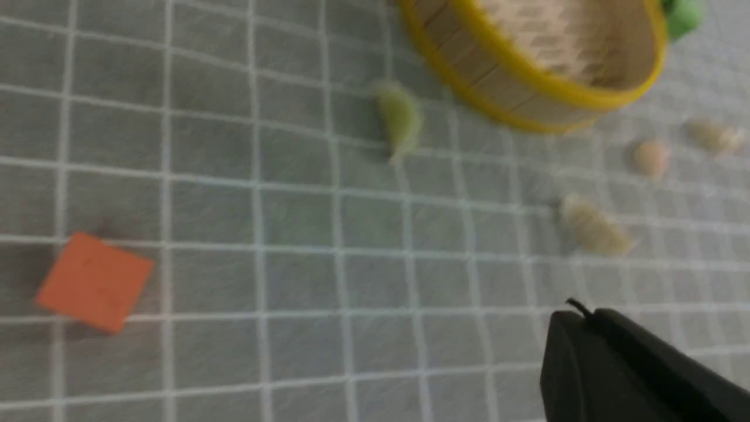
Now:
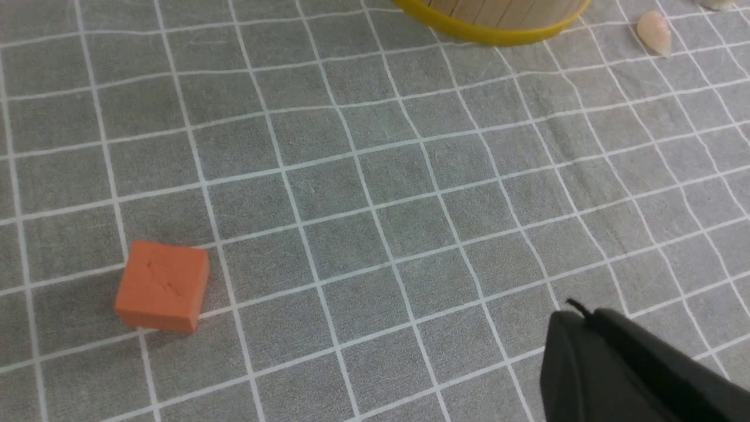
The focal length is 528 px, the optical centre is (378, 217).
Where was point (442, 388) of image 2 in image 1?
out of view
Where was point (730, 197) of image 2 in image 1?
hidden
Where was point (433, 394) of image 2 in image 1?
out of view
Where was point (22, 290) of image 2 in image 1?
out of view
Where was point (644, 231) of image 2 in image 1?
hidden
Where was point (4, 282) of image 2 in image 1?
out of view
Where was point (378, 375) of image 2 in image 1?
out of view
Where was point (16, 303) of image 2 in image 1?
out of view
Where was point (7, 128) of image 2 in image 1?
out of view
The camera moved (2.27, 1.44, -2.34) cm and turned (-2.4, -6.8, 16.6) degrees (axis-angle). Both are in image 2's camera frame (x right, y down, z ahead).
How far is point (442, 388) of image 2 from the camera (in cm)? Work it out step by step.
Match in image 1: out of view, so can't triangulate
Estimated depth ≈ 30.5 cm
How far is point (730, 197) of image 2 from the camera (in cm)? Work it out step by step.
Match in image 1: hidden, so can't triangulate
Estimated depth ≈ 43.1 cm
